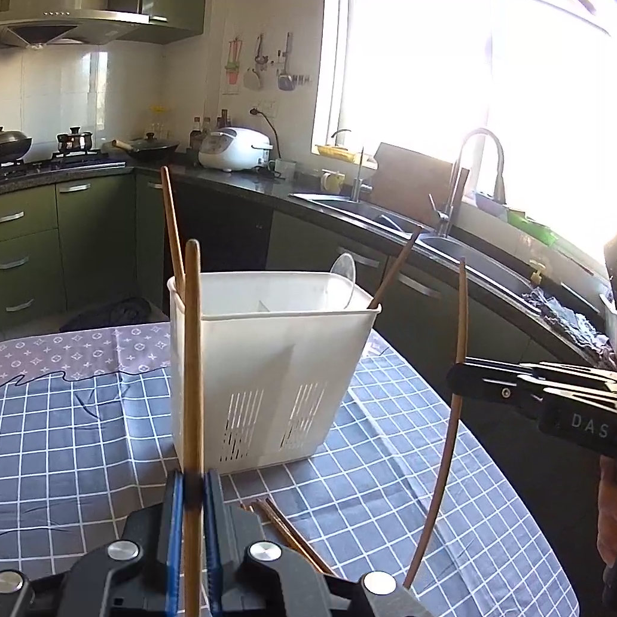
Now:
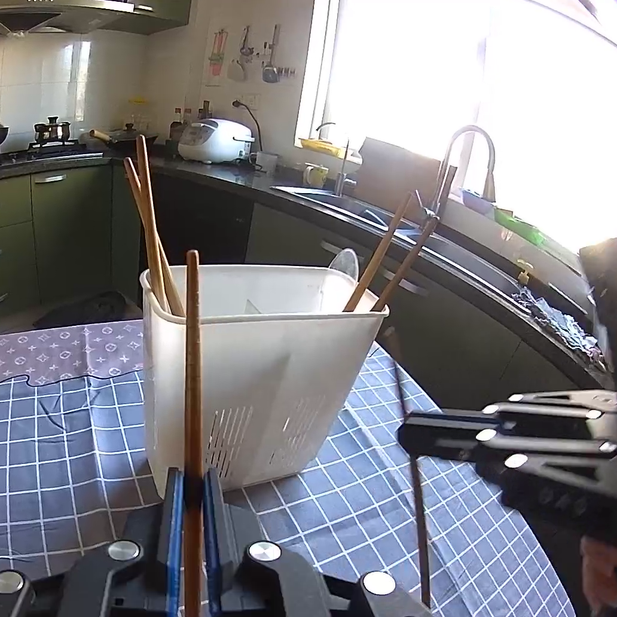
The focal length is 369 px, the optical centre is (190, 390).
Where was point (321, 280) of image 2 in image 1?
[325, 283]
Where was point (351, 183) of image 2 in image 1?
[367, 188]
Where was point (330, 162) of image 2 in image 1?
[346, 168]
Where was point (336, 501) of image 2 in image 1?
[343, 483]
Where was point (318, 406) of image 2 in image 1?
[321, 392]
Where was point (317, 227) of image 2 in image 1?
[335, 234]
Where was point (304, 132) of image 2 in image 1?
[320, 139]
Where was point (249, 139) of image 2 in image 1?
[267, 147]
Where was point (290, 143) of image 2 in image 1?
[307, 150]
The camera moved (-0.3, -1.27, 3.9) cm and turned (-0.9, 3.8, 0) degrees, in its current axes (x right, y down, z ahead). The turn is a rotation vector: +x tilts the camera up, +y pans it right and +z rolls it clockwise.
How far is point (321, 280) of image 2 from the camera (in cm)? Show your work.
In image 1: (325, 283)
Lens distortion: too large to triangulate
Depth by eye ≈ 24.0 cm
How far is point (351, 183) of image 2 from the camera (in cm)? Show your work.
In image 1: (367, 188)
Lens distortion: too large to triangulate
Depth by eye ≈ 113.2 cm
